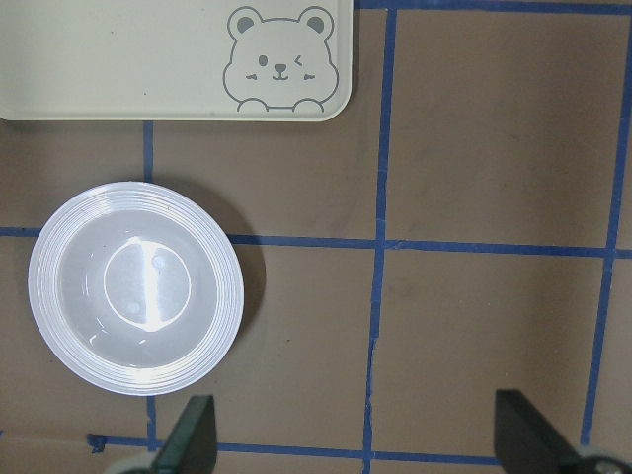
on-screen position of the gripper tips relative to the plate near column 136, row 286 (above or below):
Below.
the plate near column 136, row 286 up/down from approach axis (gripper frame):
Down 1.3 in.
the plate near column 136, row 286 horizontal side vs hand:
Left.
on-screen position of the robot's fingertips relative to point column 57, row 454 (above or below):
Above.
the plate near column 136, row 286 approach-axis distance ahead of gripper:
13.0 in.
